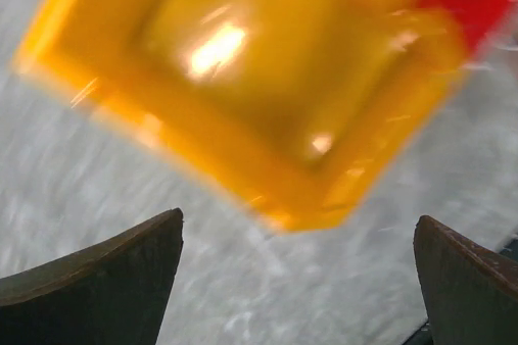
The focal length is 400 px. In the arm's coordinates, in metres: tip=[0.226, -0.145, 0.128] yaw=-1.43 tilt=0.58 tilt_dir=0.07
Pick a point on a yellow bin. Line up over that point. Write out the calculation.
Yellow bin: pixel (270, 54)
Going straight down, the gripper lands at: (297, 147)
Offset right in the image ≈ -0.017 m
Offset up in the image ≈ 0.059 m
Image right, in the arm's axes = (cos(yaw), sin(yaw)) = (cos(-1.43), sin(-1.43)) = (0.140, -0.990)
Image up, in the arm's axes = (-sin(yaw), cos(yaw)) = (0.990, 0.140)
Move = offset right · image right + offset up · image up = -0.017 · (0.140, -0.990) + 0.059 · (0.990, 0.140) = (0.056, 0.025) m
New position = tip + move = (0.226, -0.145) + (0.056, 0.025) = (0.282, -0.120) m
Distance to move = √(0.056² + 0.025²) = 0.061 m
Lined up before the move (within 0.02 m)? 0.061 ≥ 0.02, so no
